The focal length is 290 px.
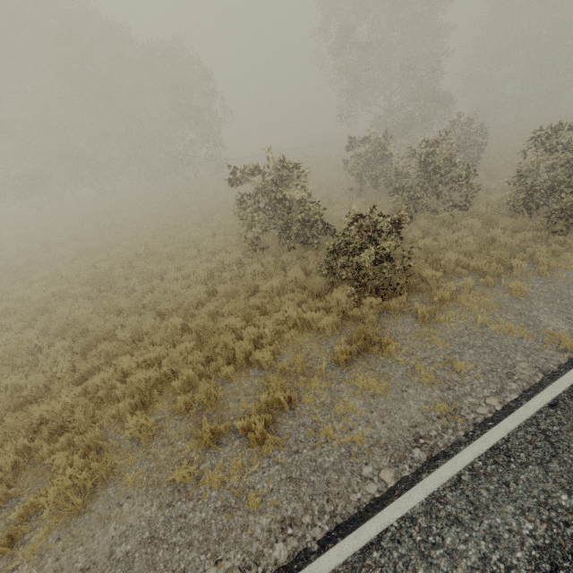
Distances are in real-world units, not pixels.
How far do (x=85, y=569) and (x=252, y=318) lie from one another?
17.8ft

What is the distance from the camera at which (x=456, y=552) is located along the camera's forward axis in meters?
3.22

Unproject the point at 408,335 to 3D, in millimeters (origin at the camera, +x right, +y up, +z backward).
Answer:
(2826, -1128, -6625)

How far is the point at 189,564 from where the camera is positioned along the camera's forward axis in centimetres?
360

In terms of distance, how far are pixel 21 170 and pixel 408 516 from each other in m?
33.3

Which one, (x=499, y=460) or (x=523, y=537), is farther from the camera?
(x=499, y=460)

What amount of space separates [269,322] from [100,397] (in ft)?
13.4

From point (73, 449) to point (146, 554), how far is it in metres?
2.64

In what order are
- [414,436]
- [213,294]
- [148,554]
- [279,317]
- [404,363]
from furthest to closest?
1. [213,294]
2. [279,317]
3. [404,363]
4. [414,436]
5. [148,554]

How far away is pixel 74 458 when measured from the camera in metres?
4.80

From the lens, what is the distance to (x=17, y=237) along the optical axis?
1820cm

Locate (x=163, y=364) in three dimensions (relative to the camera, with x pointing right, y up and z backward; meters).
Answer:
(-2.94, -1.87, -6.83)

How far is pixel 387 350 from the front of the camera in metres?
6.17

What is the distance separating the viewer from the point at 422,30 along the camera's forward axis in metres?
26.8

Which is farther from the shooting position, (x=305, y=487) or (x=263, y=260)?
(x=263, y=260)

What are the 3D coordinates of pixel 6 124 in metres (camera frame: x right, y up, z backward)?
(-22.38, 12.93, -22.92)

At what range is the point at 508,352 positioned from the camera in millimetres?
5812

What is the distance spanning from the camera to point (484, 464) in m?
3.98

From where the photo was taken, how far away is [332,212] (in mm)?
14086

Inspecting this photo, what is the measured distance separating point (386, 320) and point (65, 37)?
93.5ft

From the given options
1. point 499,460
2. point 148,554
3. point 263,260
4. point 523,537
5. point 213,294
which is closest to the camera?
point 523,537

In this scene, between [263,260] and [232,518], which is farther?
[263,260]
